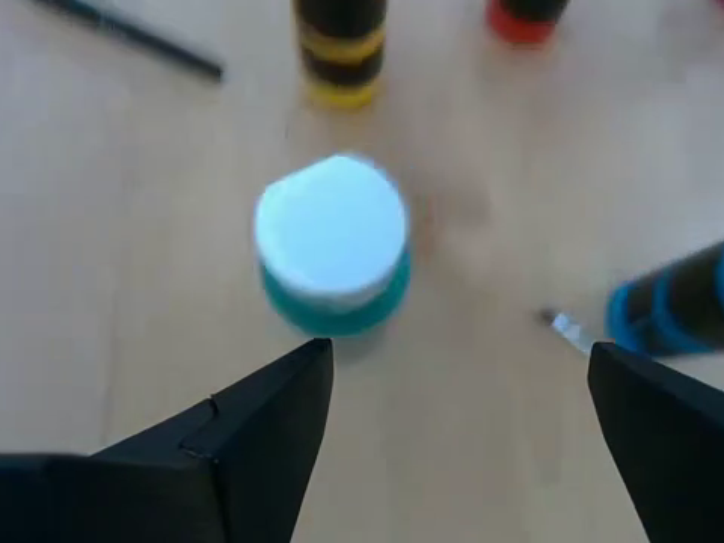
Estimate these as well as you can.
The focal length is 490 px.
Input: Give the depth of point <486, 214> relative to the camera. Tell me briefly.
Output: Approximately 19.5 centimetres.
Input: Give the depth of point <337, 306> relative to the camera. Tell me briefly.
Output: Approximately 8.9 centimetres.
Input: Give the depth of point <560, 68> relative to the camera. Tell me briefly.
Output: Approximately 21.3 centimetres.
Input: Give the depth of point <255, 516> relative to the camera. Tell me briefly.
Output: Approximately 7.1 centimetres.
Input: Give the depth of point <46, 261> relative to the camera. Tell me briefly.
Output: Approximately 18.7 centimetres.
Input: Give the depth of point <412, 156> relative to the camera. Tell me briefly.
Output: Approximately 20.0 centimetres.
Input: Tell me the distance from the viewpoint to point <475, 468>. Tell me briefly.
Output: Roughly 17.0 centimetres from the viewpoint.
